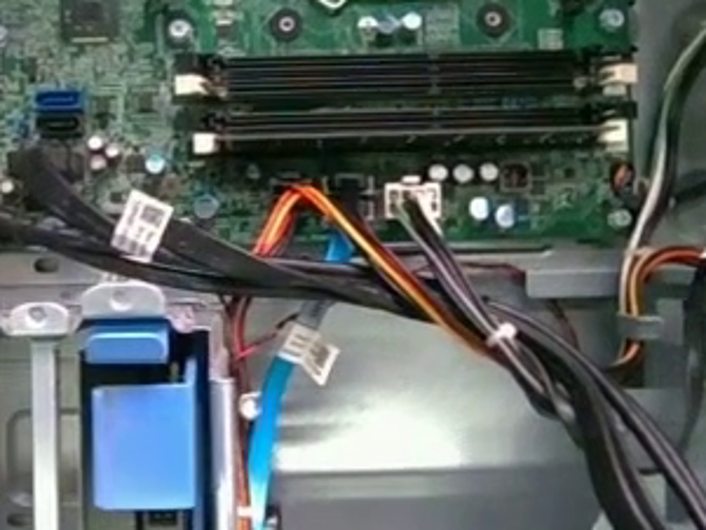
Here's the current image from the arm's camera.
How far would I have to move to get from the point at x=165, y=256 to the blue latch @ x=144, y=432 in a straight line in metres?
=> ~0.083 m
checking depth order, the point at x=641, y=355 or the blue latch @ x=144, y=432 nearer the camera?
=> the blue latch @ x=144, y=432
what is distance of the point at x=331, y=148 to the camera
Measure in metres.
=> Maybe 0.329 m.
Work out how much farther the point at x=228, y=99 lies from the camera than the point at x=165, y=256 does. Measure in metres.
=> I'd say 0.057 m.
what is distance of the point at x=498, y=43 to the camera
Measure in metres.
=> Roughly 0.344 m.
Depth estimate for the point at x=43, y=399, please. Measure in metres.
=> I'd estimate 0.191 m.
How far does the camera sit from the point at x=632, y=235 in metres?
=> I'd say 0.340 m.
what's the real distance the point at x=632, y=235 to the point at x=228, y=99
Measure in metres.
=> Best guess: 0.150 m.
